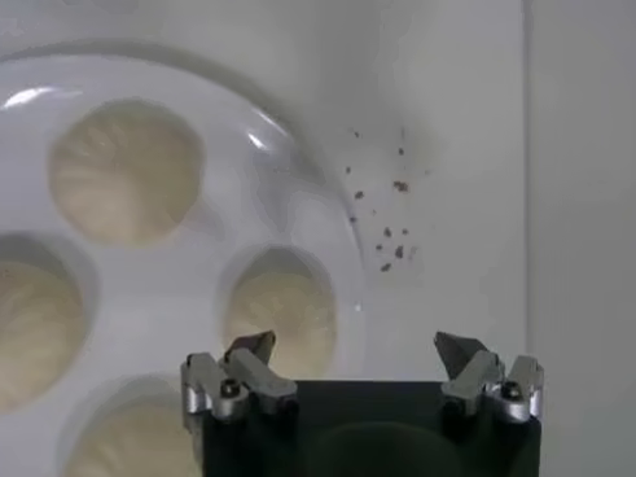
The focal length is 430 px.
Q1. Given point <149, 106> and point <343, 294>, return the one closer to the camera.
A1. Point <149, 106>.

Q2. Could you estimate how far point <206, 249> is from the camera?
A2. About 291 millimeters.

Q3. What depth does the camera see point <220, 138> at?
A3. About 286 millimeters.

